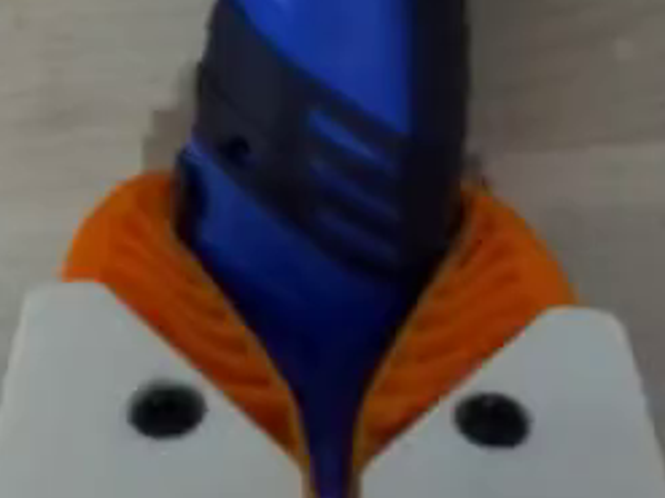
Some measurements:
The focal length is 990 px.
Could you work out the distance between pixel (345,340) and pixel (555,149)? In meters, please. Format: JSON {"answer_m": 0.061}
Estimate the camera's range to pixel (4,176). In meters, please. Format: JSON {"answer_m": 0.206}
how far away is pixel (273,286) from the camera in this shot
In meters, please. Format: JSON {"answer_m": 0.176}
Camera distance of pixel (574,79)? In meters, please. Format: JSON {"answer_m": 0.192}
